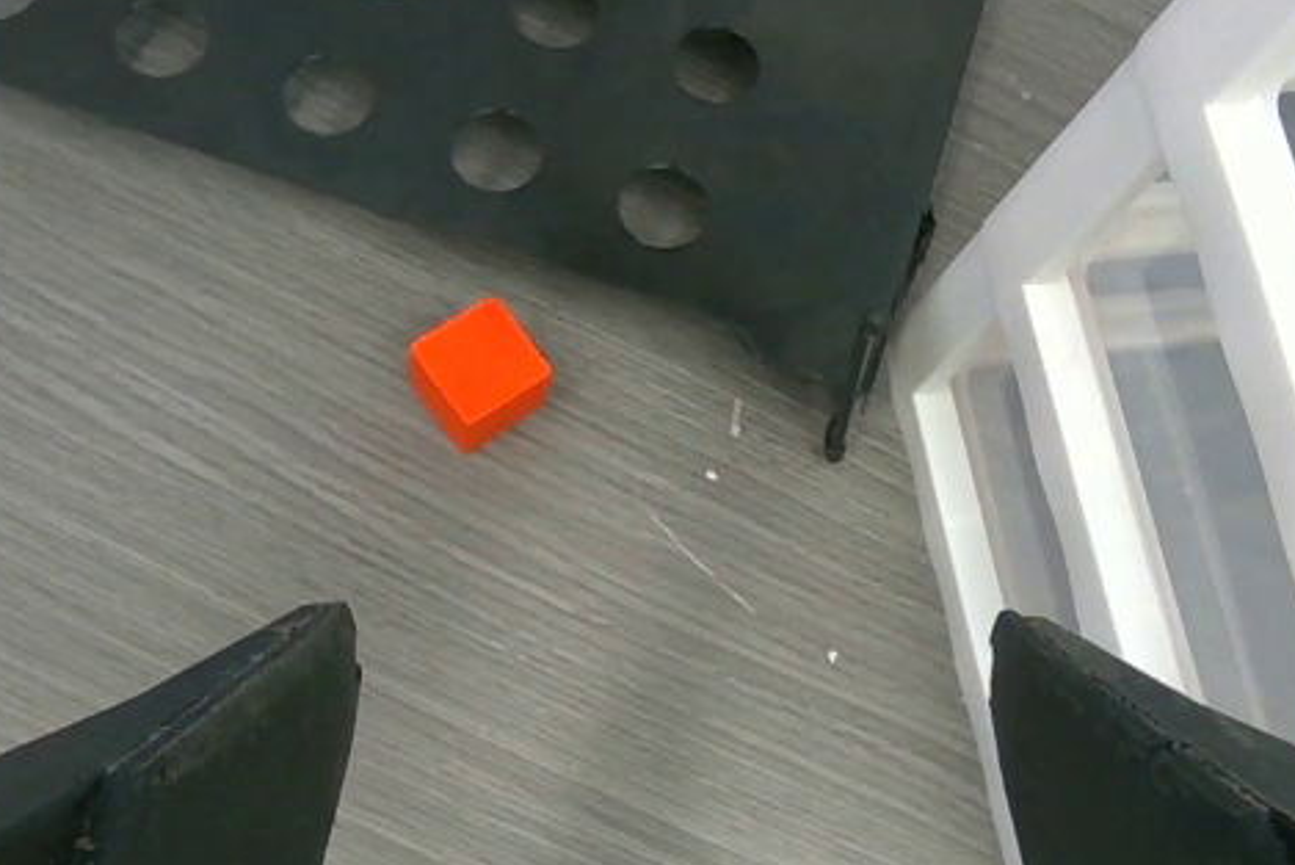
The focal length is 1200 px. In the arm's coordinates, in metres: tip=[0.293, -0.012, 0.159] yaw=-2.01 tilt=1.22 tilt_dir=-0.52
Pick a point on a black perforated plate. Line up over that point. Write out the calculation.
Black perforated plate: pixel (589, 48)
Where the gripper would land: (547, 776)
Error right in the picture ≈ 0.000 m
Error up in the picture ≈ 0.186 m
Picture right, in the arm's axes = (cos(yaw), sin(yaw)) = (cos(-2.01), sin(-2.01)) = (-0.425, -0.905)
Picture up, in the arm's axes = (-sin(yaw), cos(yaw)) = (0.905, -0.425)
Move = error right × picture right + error up × picture up = 0.000 × (-0.425, -0.905) + 0.186 × (0.905, -0.425) = (0.168, -0.079) m
Goal = tip + move = (0.293, -0.012) + (0.168, -0.079) = (0.461, -0.091) m
Distance to move = √(0.168² + (-0.079)²) = 0.186 m
Lined up already (within 0.02 m)? 0.186 ≥ 0.02, so no
